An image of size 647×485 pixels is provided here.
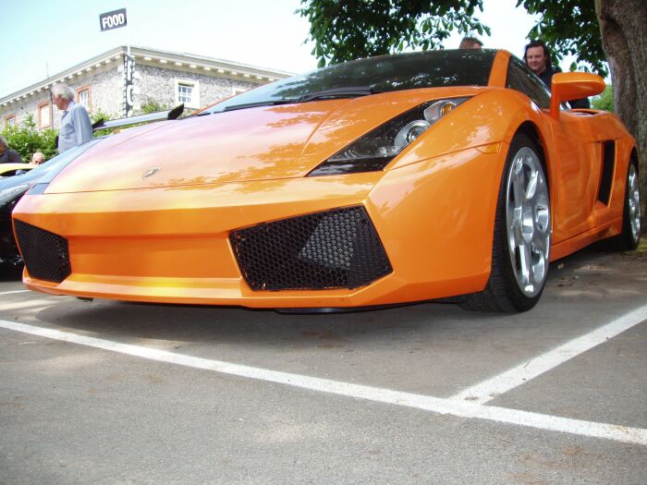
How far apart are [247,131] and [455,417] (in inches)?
64.5

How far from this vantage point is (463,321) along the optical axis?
3139 millimetres

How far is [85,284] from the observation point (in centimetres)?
299

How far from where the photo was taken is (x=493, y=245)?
2.91 meters

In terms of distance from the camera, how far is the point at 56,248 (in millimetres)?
3096

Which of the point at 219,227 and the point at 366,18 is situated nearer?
the point at 219,227

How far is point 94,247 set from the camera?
2953 mm

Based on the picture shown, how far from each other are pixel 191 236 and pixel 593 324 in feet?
5.39

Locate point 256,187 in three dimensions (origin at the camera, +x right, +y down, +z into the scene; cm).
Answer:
(-24, -20, 265)

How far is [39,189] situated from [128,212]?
77 cm

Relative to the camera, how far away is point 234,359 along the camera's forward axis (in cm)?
266

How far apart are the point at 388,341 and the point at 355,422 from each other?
0.95m

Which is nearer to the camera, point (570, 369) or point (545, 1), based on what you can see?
point (570, 369)

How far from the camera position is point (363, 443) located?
5.82 ft

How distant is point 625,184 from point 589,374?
288cm

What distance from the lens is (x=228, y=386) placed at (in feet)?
7.56

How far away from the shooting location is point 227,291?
267 cm

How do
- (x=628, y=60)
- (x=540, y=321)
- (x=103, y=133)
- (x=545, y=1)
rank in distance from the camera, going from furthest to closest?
1. (x=103, y=133)
2. (x=545, y=1)
3. (x=628, y=60)
4. (x=540, y=321)

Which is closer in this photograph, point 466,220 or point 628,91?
point 466,220

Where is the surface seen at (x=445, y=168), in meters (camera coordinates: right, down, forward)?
(0.44, -0.27, 2.66)

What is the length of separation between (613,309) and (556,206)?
1.79ft

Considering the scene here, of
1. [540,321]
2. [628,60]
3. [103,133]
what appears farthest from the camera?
[103,133]

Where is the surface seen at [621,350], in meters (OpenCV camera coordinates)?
(1.03, 0.37, 2.56)
